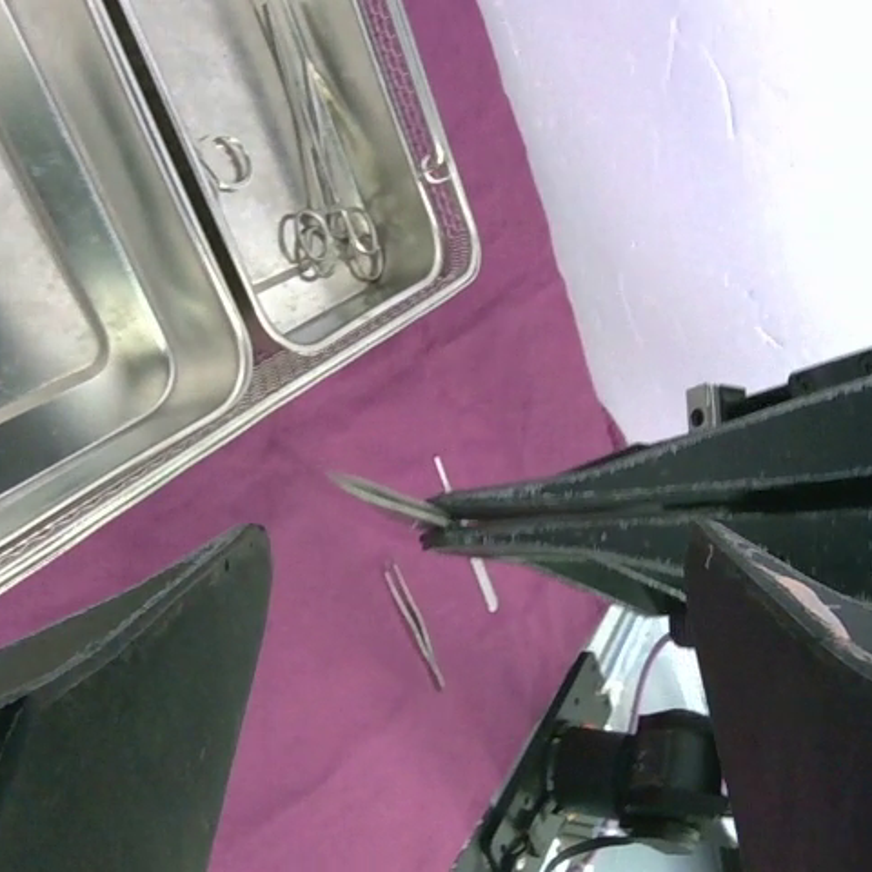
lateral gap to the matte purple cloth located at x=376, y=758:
Left by 2.3 in.
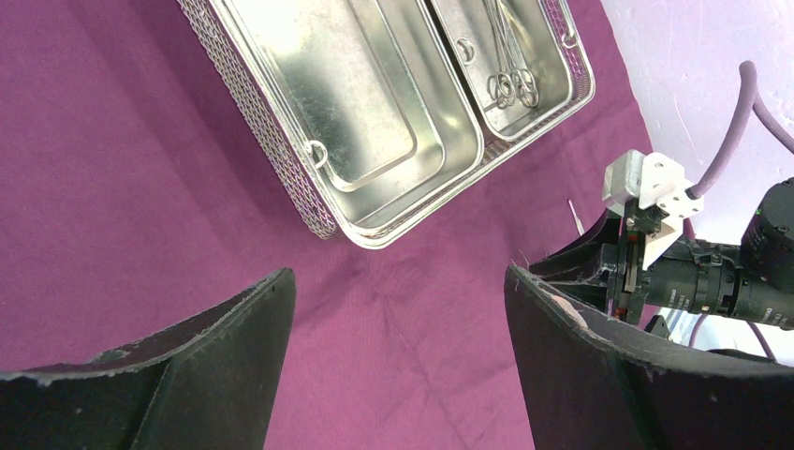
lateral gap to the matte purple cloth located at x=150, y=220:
Left by 6.1 in.
